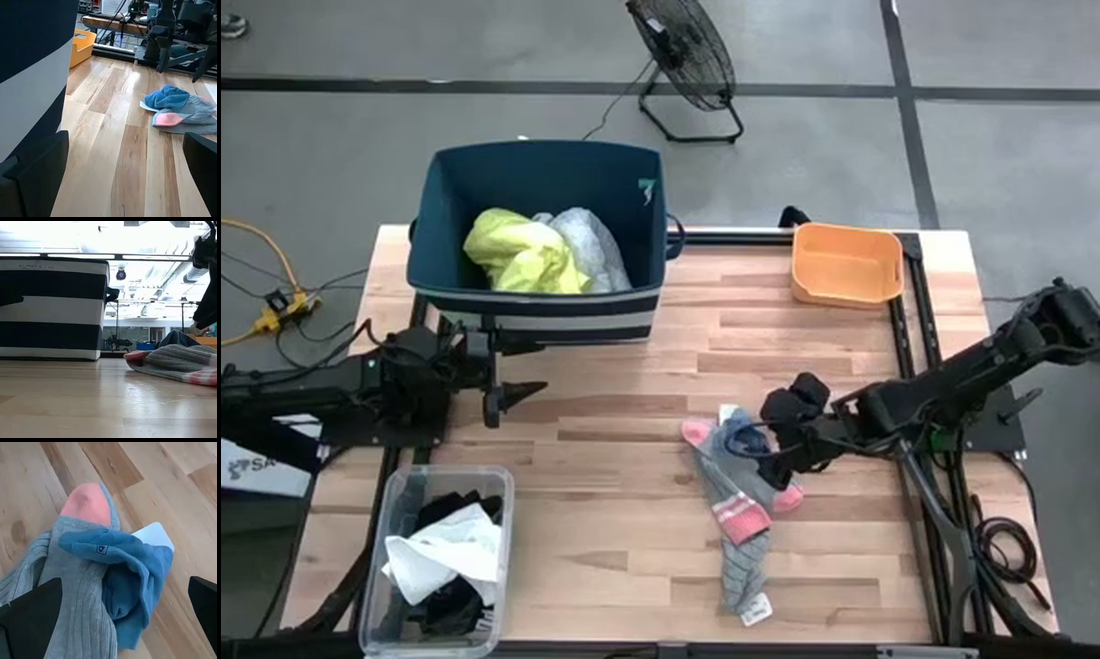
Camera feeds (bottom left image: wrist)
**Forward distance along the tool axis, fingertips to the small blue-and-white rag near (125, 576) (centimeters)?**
4.4

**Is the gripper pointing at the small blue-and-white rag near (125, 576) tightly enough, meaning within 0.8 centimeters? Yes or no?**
No.

